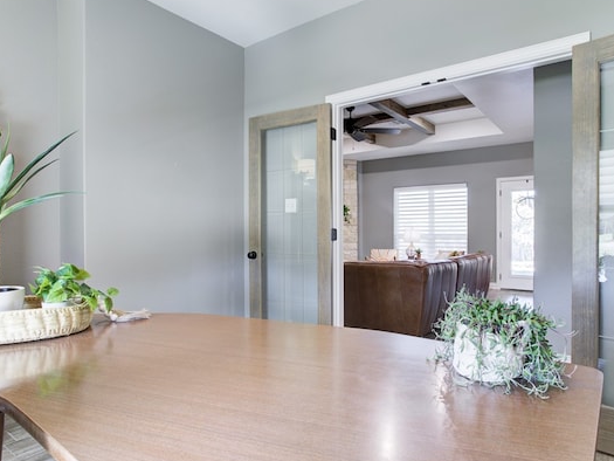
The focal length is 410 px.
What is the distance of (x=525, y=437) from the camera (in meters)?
0.62

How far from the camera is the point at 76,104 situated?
2678mm

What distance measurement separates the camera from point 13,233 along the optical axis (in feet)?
8.53

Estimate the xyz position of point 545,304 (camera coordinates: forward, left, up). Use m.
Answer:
(3.29, -1.87, -0.59)

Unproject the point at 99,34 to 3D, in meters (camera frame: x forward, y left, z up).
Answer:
(2.71, 1.37, 1.29)

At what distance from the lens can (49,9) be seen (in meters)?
2.83

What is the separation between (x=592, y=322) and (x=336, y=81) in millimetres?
2273

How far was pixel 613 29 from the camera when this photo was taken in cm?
214

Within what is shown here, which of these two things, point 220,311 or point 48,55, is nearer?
point 48,55

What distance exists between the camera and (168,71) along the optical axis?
314 centimetres

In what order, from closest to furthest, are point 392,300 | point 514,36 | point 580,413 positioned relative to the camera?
point 580,413
point 514,36
point 392,300

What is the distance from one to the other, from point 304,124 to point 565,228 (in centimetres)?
215

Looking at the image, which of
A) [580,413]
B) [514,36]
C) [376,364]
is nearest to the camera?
[580,413]

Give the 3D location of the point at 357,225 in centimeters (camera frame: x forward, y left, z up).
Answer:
(903, -109, 11)

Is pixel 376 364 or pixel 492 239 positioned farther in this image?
pixel 492 239

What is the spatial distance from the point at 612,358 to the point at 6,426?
3.30 meters

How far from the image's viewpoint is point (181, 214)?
3.20m

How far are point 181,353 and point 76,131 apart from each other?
6.53ft

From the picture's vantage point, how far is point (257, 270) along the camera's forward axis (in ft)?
11.8

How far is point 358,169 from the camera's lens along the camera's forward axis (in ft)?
29.8

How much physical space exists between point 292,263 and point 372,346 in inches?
92.2

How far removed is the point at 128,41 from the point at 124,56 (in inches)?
4.8
